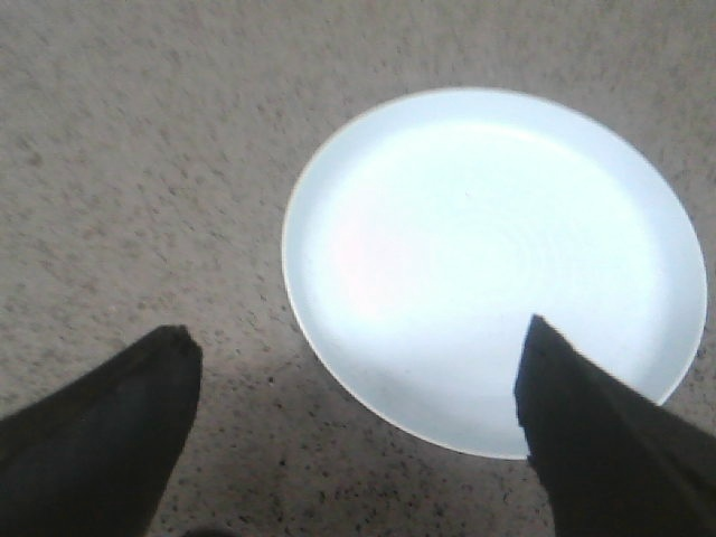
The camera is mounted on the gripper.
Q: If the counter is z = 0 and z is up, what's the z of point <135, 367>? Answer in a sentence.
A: Relative to the counter, the height of point <135, 367> is 5.7 inches.
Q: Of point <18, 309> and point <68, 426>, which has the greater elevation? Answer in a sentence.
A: Of point <18, 309> and point <68, 426>, point <68, 426> is higher.
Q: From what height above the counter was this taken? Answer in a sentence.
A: The lens's height over the counter is 9.0 inches.
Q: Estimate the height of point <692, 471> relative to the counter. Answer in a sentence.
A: Point <692, 471> is 6.2 inches above the counter.
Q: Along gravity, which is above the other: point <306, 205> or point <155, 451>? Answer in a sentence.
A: Of point <306, 205> and point <155, 451>, point <155, 451> is higher.
